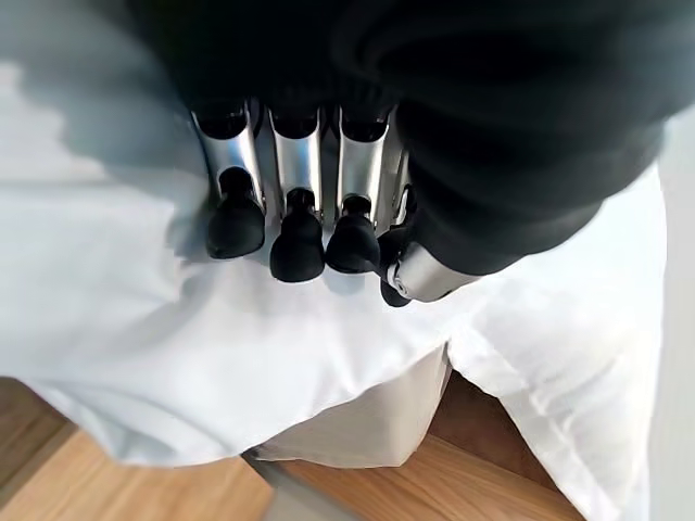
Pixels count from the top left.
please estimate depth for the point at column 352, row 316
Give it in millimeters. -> 154
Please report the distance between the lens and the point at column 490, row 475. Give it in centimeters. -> 46.8
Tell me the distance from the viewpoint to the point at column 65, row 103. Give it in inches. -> 2.9
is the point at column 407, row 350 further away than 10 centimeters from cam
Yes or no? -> yes
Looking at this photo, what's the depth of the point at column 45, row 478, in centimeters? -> 20.7
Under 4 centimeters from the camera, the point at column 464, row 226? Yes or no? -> no
